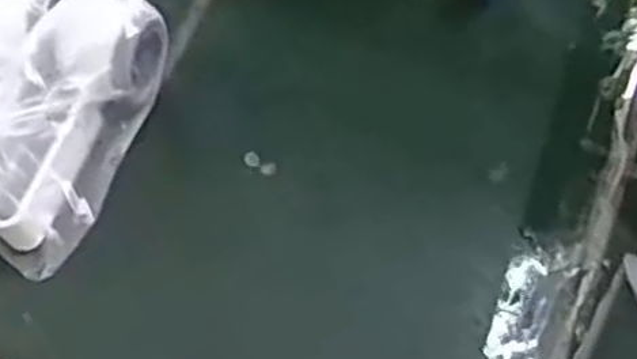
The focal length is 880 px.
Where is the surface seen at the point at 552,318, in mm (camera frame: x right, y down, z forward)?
(141, 84, 522)

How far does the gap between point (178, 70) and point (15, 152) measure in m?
0.147

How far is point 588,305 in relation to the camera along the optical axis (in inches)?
20.80

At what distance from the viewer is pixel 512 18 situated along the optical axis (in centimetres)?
62.3

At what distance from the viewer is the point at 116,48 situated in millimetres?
557

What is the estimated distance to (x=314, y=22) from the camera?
639 mm

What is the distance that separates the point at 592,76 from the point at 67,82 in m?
0.346

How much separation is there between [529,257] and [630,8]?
0.691 ft

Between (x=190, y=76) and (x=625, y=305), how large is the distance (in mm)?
327

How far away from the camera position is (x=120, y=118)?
58.5 centimetres

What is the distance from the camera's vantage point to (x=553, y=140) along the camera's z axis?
23.23 inches

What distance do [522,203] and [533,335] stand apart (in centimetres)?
9.3

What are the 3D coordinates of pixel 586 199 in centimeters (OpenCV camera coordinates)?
(17.4, 1.3, 56.5)

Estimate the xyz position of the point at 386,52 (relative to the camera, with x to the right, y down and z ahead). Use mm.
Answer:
(48, -88, 627)

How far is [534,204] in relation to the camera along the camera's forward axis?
0.566m

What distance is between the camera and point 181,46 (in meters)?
0.630

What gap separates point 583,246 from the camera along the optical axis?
0.546m

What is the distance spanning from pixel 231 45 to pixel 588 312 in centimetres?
30.3
